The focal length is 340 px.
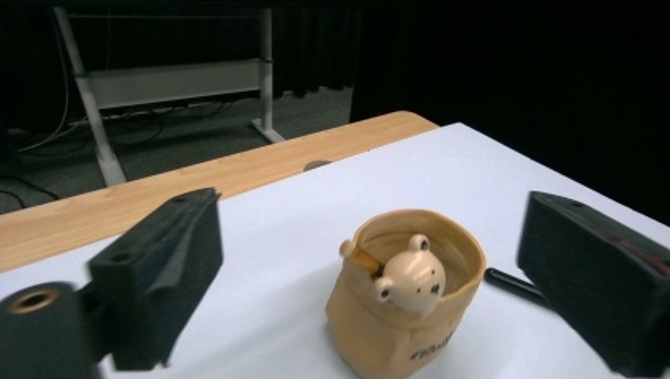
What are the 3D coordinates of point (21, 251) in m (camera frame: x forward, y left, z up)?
(0.270, 0.249, -0.049)

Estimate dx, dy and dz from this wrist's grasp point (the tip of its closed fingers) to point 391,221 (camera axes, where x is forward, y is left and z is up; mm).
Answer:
(103, -25, -13)

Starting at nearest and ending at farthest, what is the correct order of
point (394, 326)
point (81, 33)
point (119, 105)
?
point (394, 326)
point (81, 33)
point (119, 105)

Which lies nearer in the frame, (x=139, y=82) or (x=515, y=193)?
(x=515, y=193)

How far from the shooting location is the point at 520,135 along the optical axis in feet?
3.700

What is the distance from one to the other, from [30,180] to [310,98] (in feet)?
5.171

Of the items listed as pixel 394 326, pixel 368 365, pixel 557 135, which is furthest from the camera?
pixel 557 135

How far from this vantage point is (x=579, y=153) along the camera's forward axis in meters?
1.002

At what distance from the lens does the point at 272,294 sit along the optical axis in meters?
0.247

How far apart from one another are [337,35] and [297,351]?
2350mm

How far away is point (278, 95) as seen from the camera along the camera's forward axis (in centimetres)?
227.2

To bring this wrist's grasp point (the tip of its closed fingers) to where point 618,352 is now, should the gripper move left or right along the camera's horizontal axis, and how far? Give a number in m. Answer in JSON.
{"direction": "right", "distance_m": 0.044}

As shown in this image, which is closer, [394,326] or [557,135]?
[394,326]

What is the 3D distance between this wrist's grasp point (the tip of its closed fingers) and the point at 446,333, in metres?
0.118

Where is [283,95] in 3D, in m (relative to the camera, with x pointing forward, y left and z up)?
(2.339, 0.356, 0.644)

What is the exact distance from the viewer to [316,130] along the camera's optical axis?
6.604 ft

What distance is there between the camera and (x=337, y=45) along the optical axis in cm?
232.0

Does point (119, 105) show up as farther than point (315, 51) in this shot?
No

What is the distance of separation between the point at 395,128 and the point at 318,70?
1.961m

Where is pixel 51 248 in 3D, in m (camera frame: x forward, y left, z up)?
(0.275, 0.230, -0.048)

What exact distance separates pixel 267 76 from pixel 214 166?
1.350 meters

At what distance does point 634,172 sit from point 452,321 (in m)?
1.036

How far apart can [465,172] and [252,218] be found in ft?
0.840

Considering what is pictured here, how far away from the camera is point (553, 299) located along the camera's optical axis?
8.1cm

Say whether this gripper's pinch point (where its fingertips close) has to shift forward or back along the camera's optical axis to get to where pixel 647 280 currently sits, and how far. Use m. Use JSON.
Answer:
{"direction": "back", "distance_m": 0.055}

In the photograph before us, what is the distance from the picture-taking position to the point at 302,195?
1.121 feet

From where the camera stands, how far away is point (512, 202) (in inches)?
14.66
